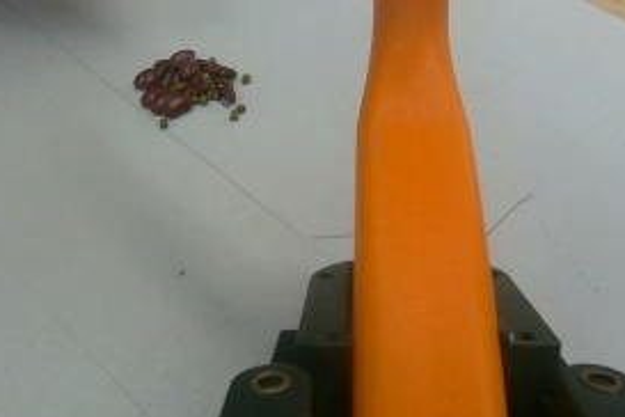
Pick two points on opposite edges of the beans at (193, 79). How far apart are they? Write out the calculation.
Real span ≈ 4.7 cm
Edges: (143, 93), (231, 70)
Span in the image = √((231 - 143)² + (93 - 70)²) = 91 px
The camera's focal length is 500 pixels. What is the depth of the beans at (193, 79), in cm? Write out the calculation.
Distance = focal length × real span / span in the image = 500 × 4.7 / 91 = 25.8 cm
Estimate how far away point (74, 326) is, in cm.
18.4
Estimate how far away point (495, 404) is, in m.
0.072
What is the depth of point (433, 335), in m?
0.077
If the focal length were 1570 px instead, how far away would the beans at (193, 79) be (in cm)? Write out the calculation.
Distance = focal length × real span / span in the image = 1570 × 4.7 / 91 = 81.1 cm
